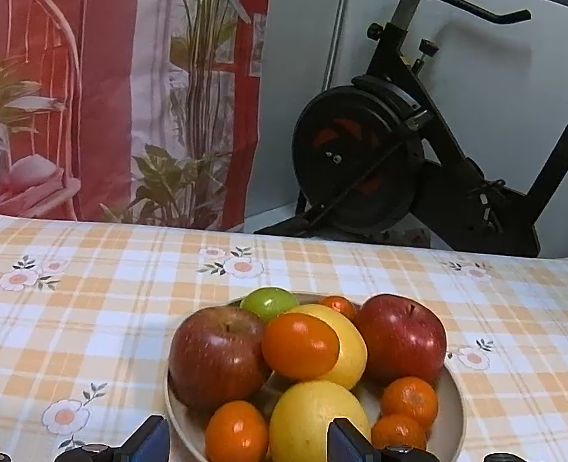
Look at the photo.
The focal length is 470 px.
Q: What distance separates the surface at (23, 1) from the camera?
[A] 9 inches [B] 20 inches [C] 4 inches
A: B
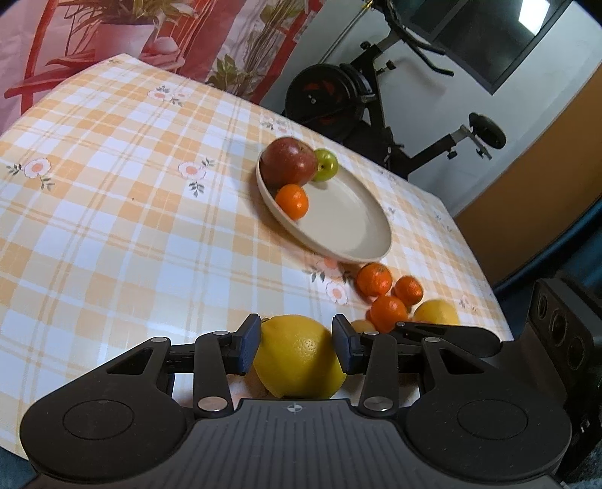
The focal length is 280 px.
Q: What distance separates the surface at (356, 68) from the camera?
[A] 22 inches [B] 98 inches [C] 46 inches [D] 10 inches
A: C
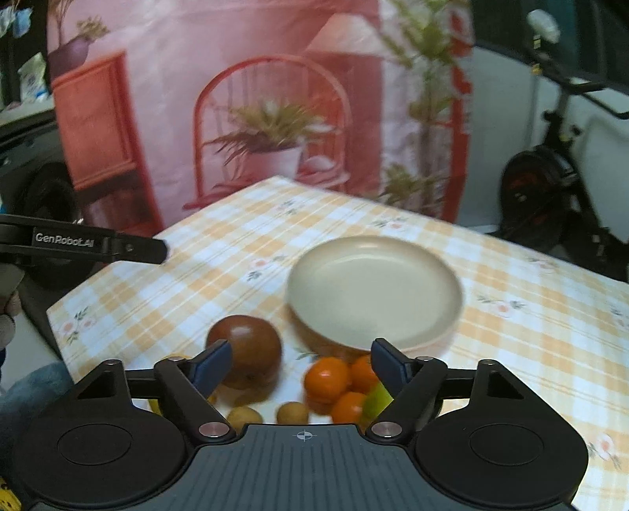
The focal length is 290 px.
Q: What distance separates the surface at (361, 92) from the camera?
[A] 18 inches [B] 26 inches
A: B
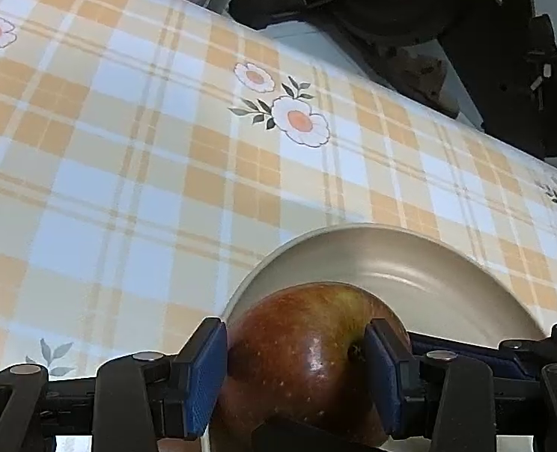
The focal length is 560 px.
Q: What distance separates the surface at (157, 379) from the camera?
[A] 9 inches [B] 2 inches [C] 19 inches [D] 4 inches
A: D
